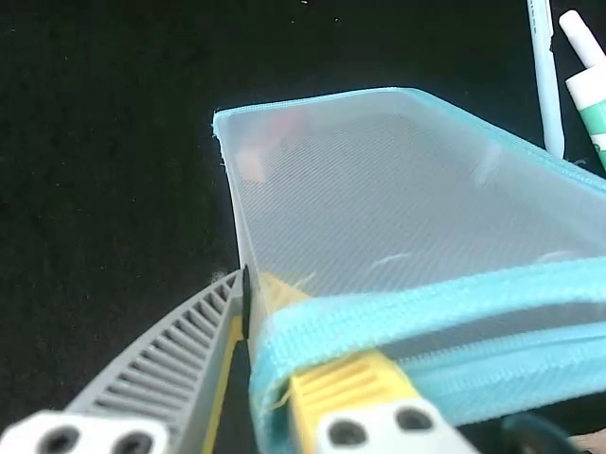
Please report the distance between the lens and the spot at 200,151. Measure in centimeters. The spot at 200,151 sits about 27.1 cm away.
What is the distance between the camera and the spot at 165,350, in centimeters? Its depth is about 9.9 cm.
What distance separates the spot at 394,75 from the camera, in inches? 11.0 in from the camera.
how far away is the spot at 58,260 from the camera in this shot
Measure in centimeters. It's roughly 26.7 cm from the lens.
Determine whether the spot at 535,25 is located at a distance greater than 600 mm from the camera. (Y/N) N
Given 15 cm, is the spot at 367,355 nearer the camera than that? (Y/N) Y
